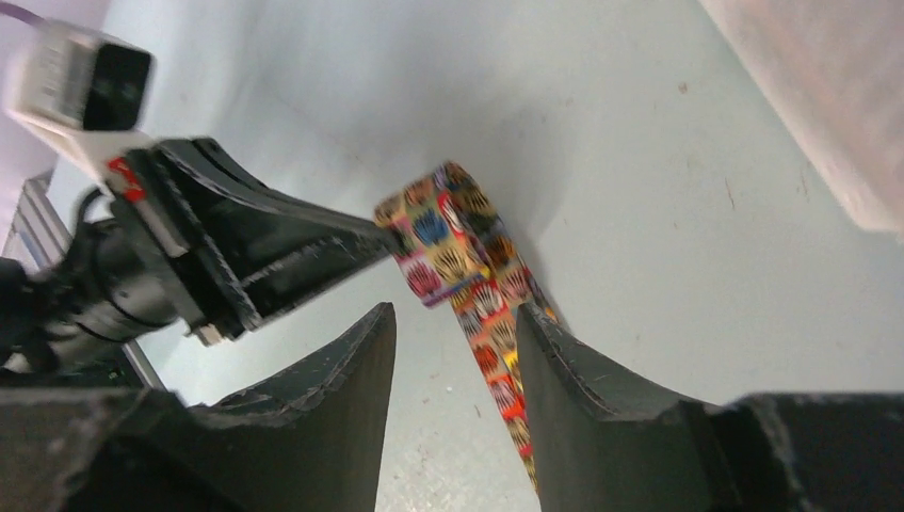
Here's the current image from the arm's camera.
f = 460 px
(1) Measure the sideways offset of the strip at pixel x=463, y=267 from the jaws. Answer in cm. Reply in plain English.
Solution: For the strip at pixel x=463, y=267: 0.4 cm right.
